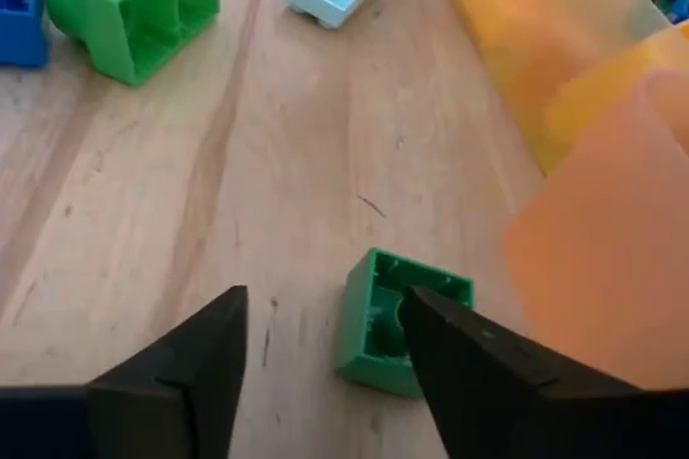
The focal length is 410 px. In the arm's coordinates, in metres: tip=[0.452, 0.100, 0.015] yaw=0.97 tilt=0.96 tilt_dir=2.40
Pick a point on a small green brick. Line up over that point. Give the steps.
Small green brick: at (402, 318)
Where the gripper would land: (311, 323)
Error right in the image ≈ 0.017 m
Error up in the image ≈ -0.005 m
Image right, in the arm's axes = (cos(yaw), sin(yaw)) = (cos(0.97), sin(0.97)) = (0.565, 0.825)
Image up, in the arm's axes = (-sin(yaw), cos(yaw)) = (-0.825, 0.565)
Move = error right · image right + error up · image up = 0.017 · (0.565, 0.825) + (-0.005) · (-0.825, 0.565) = (0.014, 0.011) m
Target = tip + move = (0.452, 0.100) + (0.014, 0.011) = (0.466, 0.111) m
Length of the move = √(0.014² + 0.011²) = 0.018 m
Lined up already (within 0.02 m)? 0.018 < 0.02, so yes
